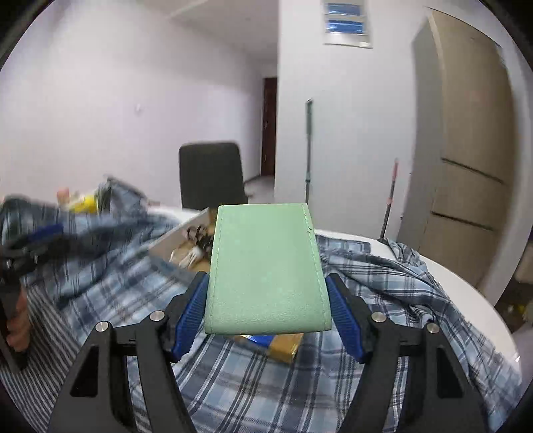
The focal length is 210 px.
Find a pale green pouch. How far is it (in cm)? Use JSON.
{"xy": [267, 284], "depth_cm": 11.4}
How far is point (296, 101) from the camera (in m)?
1.216
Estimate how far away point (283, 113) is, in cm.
128.3
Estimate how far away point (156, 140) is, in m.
1.787
